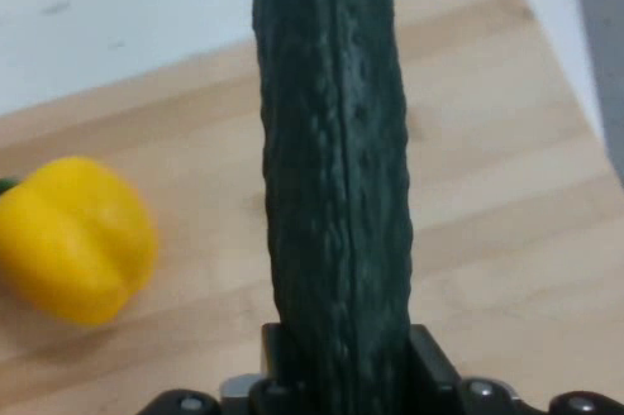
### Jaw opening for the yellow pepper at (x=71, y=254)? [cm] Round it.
8 cm, roughly.

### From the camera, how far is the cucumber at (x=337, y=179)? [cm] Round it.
Around 15 cm.

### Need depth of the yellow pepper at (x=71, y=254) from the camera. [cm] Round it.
Roughly 35 cm from the viewpoint.

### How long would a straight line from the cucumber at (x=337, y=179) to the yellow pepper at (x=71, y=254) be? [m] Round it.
About 0.22 m, straight-line.

